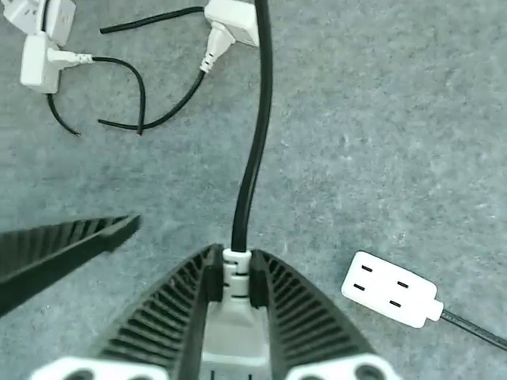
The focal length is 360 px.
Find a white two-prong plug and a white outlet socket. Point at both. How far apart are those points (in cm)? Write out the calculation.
White two-prong plug: at (231, 317), depth: about 12.3 cm
White outlet socket: at (392, 289), depth: about 20.9 cm
Difference in the image plane: about 8.7 cm
Depth difference = 20.9 - 12.3 = 8.6 cm
Straight-line distance = sqrt(difference in the image plane^2 + depth difference^2) = sqrt(8.7^2 + 8.6^2) = 12.2 cm
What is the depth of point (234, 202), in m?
0.27
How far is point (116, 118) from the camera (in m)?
0.32
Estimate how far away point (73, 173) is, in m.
0.32
